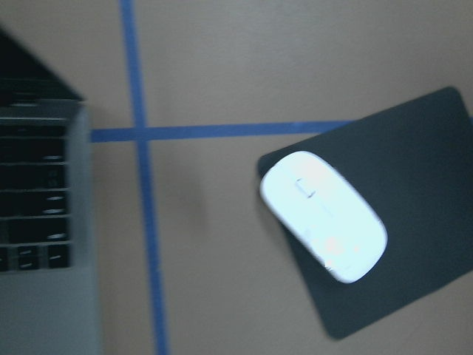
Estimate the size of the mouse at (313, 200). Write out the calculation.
Actual span ≈ 11.8 cm
Edges: (277, 162), (374, 265)
Span in the image = √((374 - 277)² + (265 - 162)²) = 141 px
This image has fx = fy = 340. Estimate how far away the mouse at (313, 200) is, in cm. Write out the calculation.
Distance = focal length · actual span / span in the image = 340 · 11.8 / 141 = 28.5 cm
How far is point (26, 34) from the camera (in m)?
0.25
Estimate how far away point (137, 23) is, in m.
0.26
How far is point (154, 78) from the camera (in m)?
0.27
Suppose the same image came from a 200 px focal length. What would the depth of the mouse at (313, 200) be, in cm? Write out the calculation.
Distance = focal length · actual span / span in the image = 200 · 11.8 / 141 = 16.7 cm
